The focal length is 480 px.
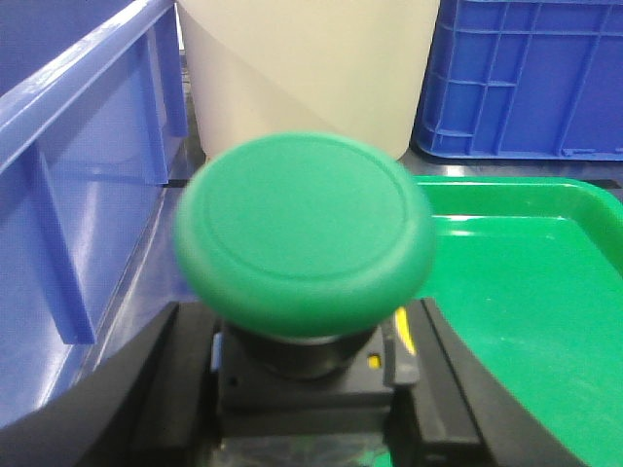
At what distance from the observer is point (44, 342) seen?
0.266 m

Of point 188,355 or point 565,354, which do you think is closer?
point 188,355

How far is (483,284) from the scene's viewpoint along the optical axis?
1.189 feet

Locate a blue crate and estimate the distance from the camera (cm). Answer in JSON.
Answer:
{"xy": [89, 195], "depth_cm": 30.3}

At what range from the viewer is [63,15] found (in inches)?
19.62

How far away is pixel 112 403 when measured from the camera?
0.075 metres

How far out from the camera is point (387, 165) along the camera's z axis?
82mm

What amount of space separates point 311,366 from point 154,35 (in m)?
0.396

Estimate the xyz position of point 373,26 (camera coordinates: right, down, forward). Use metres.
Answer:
(0.065, -0.161, 0.414)

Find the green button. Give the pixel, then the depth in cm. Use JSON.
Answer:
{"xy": [304, 248], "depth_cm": 7.0}

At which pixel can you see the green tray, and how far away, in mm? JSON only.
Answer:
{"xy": [545, 322], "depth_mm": 330}

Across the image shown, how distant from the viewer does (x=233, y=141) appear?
47.7cm

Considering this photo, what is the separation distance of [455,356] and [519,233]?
1.172 feet

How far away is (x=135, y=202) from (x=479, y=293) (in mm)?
276

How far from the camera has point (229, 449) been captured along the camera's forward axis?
0.321 feet

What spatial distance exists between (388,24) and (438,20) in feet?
0.252

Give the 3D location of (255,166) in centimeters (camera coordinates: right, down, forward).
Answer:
(-0.7, -0.8, 8.2)

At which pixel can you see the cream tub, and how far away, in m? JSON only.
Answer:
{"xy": [311, 68], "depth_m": 0.434}

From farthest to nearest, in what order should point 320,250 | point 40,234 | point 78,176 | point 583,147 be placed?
1. point 583,147
2. point 78,176
3. point 40,234
4. point 320,250

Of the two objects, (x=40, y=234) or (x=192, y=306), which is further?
(x=40, y=234)

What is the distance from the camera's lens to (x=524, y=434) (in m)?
0.073
